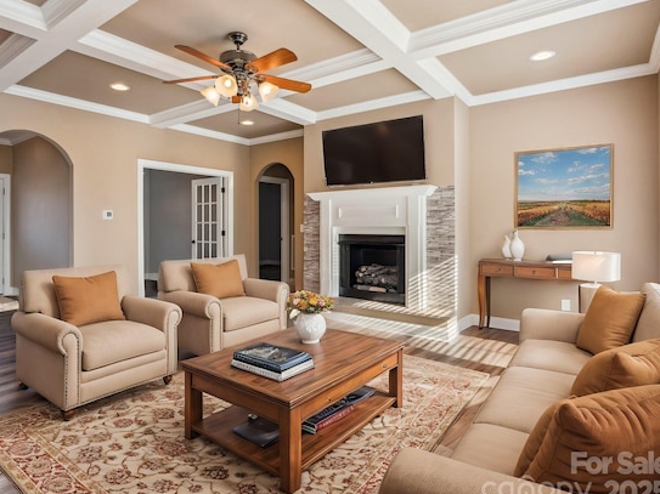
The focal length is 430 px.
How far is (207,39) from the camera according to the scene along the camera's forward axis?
327 centimetres

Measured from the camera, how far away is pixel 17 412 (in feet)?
8.75

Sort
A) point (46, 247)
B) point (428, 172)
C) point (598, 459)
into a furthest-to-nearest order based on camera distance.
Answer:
point (46, 247) > point (428, 172) > point (598, 459)

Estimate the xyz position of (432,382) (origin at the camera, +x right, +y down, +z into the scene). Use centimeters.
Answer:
(77, 103, 334)

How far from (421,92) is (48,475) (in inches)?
176

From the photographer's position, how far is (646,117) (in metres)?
4.19

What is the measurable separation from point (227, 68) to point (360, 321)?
10.9ft

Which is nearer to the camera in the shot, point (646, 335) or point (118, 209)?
point (646, 335)

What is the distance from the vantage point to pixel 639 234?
428 cm

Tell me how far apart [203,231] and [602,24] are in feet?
19.1

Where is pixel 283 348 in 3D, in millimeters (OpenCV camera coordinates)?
(-267, 581, 2465)

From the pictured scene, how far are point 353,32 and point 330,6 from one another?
1.29ft

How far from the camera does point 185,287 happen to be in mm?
4015

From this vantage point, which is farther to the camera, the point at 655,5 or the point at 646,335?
the point at 655,5

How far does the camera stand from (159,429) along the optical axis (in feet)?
8.26

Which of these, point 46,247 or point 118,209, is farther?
point 46,247

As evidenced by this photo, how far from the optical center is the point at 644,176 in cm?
422

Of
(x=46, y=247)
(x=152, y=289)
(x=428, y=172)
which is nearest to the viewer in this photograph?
(x=428, y=172)

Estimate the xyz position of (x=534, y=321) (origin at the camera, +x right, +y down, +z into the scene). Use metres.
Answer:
(1.39, 0.50, 3.03)

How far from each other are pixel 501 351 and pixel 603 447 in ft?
11.1

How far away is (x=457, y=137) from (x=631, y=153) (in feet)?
5.26

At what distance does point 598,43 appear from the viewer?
3.57m

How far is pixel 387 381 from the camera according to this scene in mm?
3327
